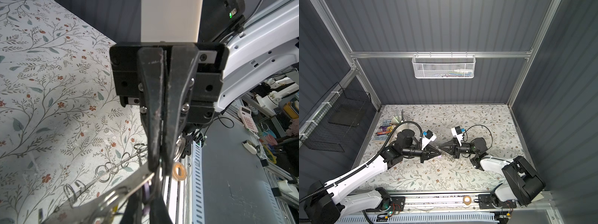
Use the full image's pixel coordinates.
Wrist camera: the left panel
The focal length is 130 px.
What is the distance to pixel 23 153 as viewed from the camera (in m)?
0.23

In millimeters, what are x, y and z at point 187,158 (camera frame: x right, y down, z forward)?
(125, 143, 418)

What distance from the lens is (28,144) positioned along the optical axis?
24.3 cm

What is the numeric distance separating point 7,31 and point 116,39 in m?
0.40

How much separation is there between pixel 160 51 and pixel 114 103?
1.080ft

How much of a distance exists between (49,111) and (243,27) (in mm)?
429

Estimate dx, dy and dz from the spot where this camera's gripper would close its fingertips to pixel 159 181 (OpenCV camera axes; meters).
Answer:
(0.010, -0.011, -0.016)

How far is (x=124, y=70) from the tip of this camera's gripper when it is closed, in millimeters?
90

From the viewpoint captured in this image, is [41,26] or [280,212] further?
[280,212]

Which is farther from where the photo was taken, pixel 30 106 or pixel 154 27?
pixel 30 106

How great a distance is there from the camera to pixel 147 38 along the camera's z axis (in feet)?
0.37

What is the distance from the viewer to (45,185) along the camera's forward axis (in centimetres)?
22.3

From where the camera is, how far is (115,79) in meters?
0.12

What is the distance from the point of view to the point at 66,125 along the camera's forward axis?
29.4 cm

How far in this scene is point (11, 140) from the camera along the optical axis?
9.17 inches

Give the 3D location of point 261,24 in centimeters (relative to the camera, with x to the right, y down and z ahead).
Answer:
(18.2, -13.3, 21.1)

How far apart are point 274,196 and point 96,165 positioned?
2.316ft

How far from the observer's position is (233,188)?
44.2cm

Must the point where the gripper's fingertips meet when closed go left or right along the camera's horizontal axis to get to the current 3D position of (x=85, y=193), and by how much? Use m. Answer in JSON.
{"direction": "left", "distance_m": 0.122}

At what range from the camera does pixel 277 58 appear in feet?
0.88

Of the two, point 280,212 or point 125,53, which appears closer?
point 125,53

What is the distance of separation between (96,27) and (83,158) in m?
0.62

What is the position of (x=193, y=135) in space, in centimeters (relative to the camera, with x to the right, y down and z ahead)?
(15.5, 7.8, 45.4)

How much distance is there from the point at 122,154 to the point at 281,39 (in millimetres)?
374

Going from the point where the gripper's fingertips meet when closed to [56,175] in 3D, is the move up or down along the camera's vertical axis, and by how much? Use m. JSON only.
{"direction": "down", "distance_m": 0.065}

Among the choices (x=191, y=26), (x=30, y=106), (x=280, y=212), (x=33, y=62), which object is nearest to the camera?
(x=191, y=26)

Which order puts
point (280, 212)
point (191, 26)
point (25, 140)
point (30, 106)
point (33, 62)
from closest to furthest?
point (191, 26) → point (25, 140) → point (30, 106) → point (33, 62) → point (280, 212)
